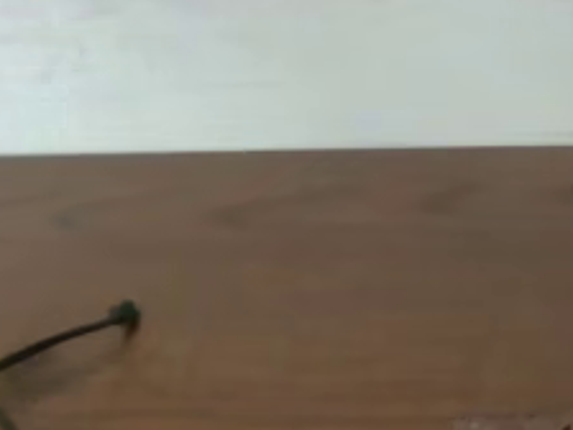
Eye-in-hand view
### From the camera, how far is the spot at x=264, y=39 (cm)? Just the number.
60.0

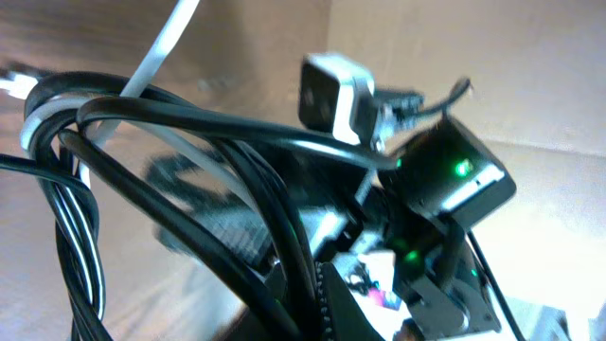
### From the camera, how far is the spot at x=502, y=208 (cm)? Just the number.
77.9

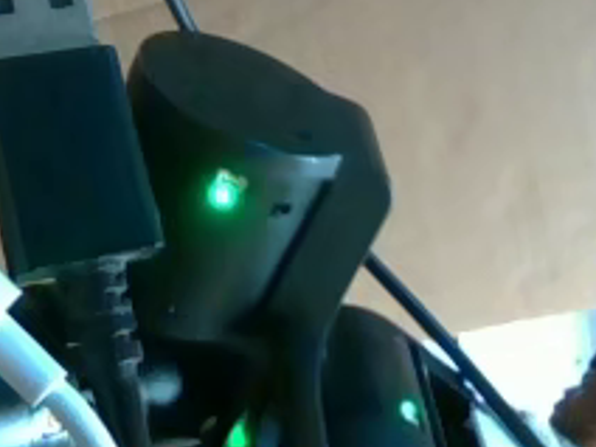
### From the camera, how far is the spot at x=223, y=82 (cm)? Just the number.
21.8

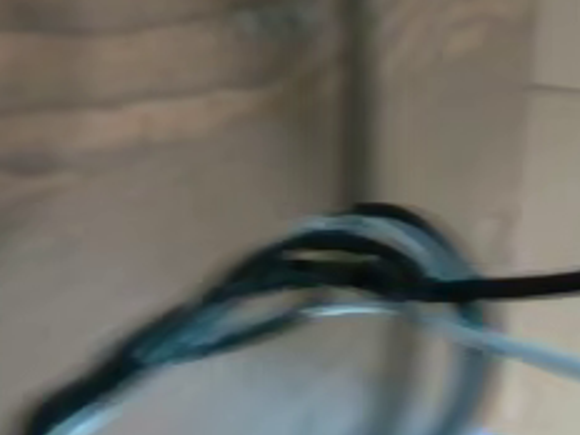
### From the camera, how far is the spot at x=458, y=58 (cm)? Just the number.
61.0

